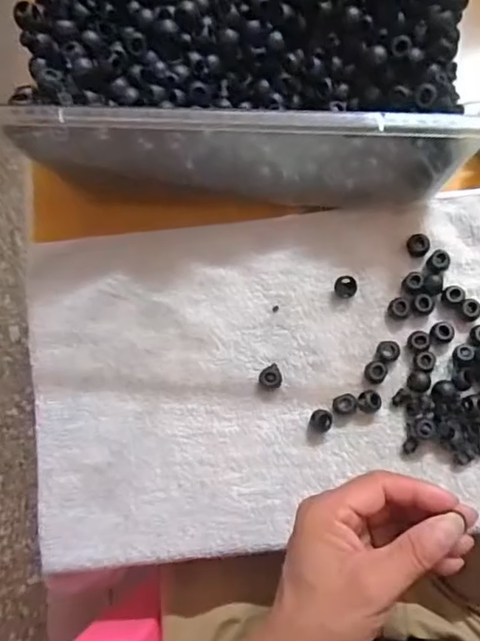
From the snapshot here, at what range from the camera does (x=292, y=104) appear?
1.330ft

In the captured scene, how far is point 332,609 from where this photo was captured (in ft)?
0.901

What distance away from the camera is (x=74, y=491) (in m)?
0.385

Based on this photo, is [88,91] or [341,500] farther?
[88,91]

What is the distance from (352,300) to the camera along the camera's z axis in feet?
1.310

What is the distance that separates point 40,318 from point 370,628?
0.297 m

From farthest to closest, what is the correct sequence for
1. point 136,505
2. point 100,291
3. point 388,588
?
point 100,291
point 136,505
point 388,588

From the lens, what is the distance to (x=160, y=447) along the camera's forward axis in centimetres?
38.8

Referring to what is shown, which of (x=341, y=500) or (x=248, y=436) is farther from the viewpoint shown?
(x=248, y=436)

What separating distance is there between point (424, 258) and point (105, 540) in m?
0.288

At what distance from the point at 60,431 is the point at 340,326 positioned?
204mm

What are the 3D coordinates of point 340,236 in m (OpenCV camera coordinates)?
(0.071, -0.057, 0.414)

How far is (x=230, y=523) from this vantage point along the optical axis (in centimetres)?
37.0

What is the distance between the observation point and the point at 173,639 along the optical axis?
1.336 ft

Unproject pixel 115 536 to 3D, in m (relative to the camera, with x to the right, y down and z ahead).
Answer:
(-0.082, 0.144, 0.375)

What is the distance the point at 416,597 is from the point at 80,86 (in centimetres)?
45.2

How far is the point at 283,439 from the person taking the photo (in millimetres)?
383

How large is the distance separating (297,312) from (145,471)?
0.493 ft

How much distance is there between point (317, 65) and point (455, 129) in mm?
160

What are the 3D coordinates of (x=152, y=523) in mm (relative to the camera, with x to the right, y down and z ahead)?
(-58, 136, 375)

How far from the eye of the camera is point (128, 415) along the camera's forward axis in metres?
0.394

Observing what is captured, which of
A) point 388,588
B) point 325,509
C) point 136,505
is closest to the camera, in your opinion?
point 388,588

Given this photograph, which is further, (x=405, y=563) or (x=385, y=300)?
(x=385, y=300)
